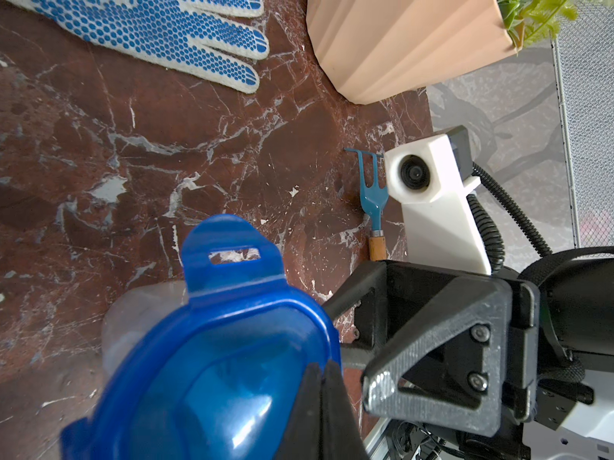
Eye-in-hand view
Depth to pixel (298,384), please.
100 millimeters
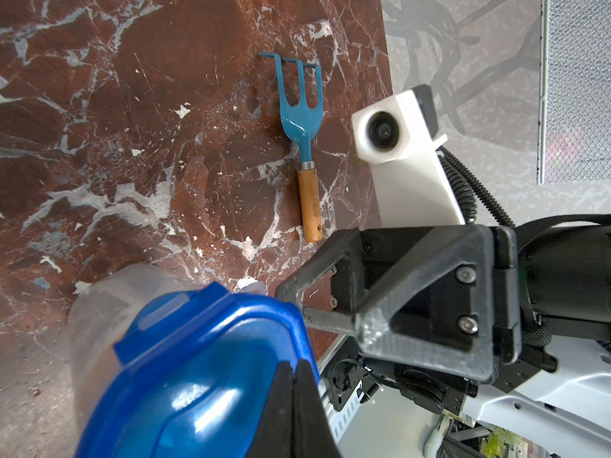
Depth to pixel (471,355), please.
117 millimeters
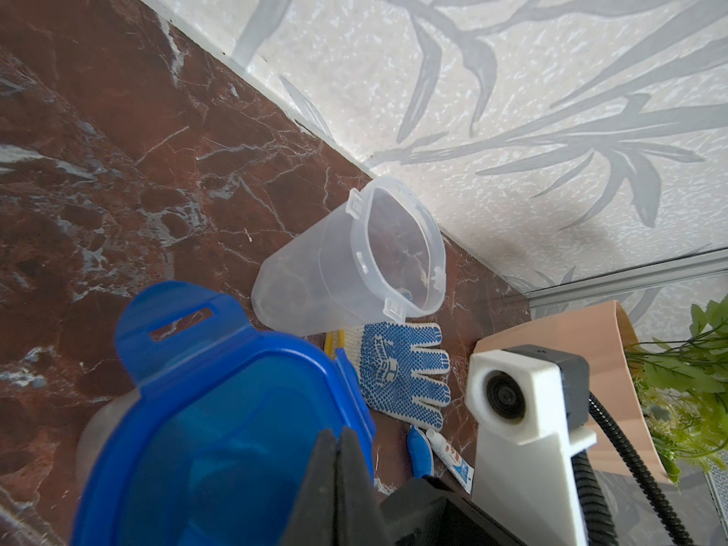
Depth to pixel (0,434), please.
133 millimeters
